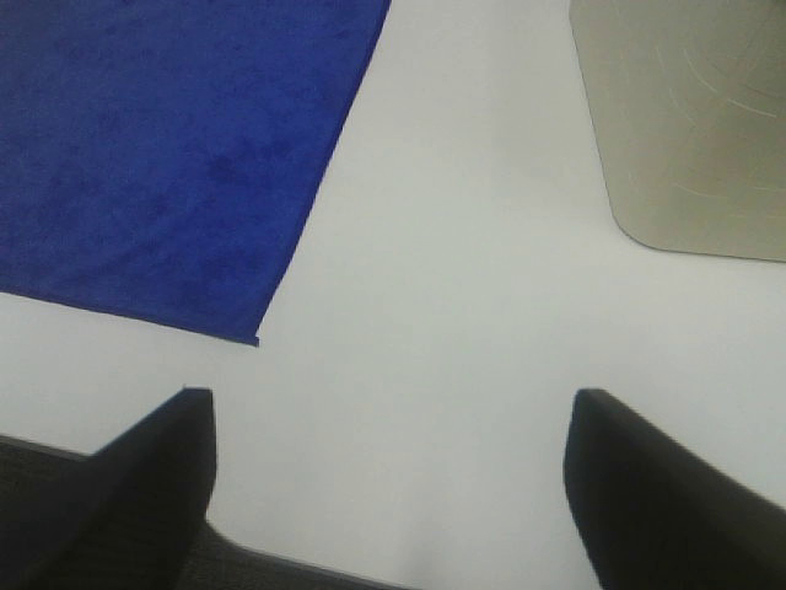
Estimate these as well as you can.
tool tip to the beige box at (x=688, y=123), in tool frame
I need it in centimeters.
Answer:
The fingertips need to go 15.7 cm right, 3.0 cm up and 22.3 cm forward.
